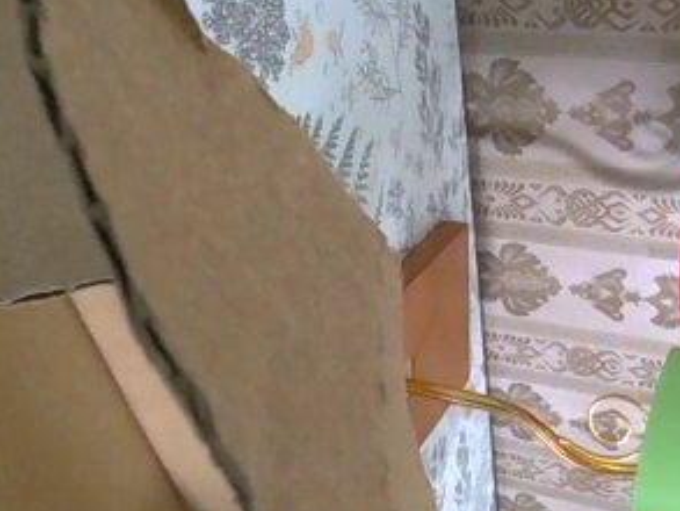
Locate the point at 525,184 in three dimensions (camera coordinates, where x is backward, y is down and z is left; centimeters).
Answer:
(-63.3, -4.8, -13.0)

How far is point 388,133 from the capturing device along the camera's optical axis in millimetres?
504

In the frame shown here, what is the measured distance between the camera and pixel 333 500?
0.066 metres

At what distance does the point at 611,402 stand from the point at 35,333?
540mm

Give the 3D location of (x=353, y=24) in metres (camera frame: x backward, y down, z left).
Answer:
(-0.451, -0.110, -0.007)

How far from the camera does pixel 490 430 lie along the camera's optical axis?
76.7 cm

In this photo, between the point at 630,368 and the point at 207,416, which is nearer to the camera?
the point at 207,416

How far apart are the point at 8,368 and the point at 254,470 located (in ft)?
0.751

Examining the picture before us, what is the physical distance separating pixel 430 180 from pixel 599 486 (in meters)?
0.364

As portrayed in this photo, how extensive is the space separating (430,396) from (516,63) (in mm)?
221

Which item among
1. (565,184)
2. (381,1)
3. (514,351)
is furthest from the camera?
(514,351)

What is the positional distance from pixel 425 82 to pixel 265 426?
49.3 centimetres

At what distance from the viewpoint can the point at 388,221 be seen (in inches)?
20.46

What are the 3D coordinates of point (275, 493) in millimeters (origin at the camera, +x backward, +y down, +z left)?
(-61, 16, 4)

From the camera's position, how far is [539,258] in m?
0.663

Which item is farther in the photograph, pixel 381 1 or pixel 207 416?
pixel 381 1

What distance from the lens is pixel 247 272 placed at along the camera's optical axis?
7.0cm

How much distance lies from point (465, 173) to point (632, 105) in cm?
11.7

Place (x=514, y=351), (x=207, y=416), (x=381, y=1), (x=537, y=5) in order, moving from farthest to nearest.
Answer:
(x=514, y=351) → (x=537, y=5) → (x=381, y=1) → (x=207, y=416)

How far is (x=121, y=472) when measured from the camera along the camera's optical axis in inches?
12.58

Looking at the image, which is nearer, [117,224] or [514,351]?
[117,224]

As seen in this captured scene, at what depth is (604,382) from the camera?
701 millimetres

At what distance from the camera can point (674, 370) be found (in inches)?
13.98
